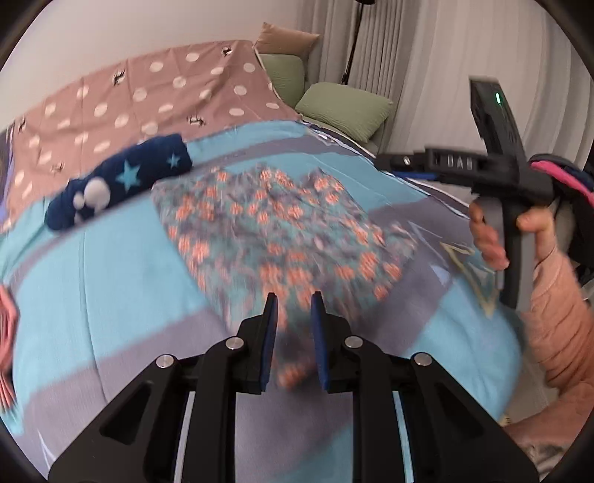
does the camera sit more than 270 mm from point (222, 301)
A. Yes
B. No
B. No
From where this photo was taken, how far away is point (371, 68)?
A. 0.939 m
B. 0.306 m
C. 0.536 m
A. 0.939 m
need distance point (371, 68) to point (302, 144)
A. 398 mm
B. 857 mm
B. 857 mm
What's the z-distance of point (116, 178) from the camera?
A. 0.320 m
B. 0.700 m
A. 0.320 m
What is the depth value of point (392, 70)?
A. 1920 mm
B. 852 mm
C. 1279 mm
B. 852 mm
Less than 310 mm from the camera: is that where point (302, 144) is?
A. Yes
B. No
B. No
